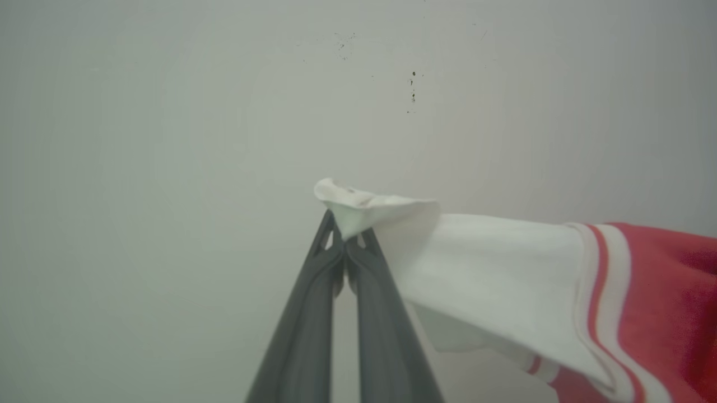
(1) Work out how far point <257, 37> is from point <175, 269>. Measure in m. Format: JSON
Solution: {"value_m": 0.33}
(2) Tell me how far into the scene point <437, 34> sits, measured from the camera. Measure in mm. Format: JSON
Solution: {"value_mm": 399}
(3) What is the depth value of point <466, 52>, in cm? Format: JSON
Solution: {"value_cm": 38}
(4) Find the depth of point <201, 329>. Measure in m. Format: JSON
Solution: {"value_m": 0.38}
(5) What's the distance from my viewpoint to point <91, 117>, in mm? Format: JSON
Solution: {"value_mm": 340}
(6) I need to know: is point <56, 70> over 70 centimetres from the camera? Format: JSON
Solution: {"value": false}
